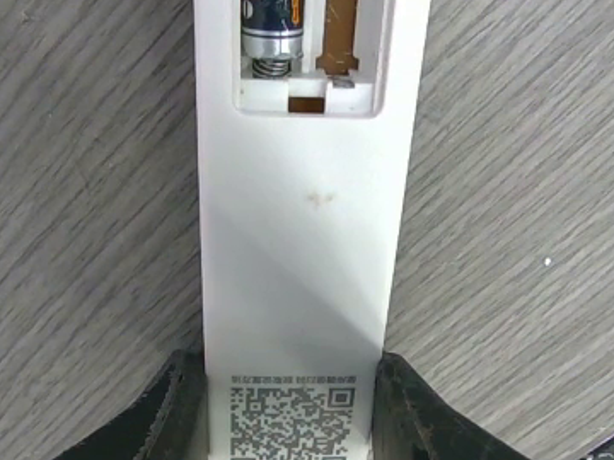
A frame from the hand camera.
**what depth is the spot at pixel (52, 280) at
Report lengths in inches.**
5.5

**What is the true 3D distance from the spot at pixel (597, 135) to the spot at pixel (541, 310)? Report lengths in inches.**
1.6

**Is the spot at pixel (606, 392) set back farther from the camera than the spot at pixel (597, 135)?**
yes

**Depth-wise, the spot at pixel (521, 273) or the spot at pixel (234, 316): which comes first?**
spot at pixel (234, 316)

**Checking: how far is the spot at pixel (541, 310) from my camera right now? Report lengths in inches.**
6.0

**What is the direct line distance between the spot at pixel (234, 316) and the spot at pixel (521, 273)? Report lengths in inches.**
2.6

**Depth to the spot at pixel (347, 397), please. Report lengths in inches.**
5.3

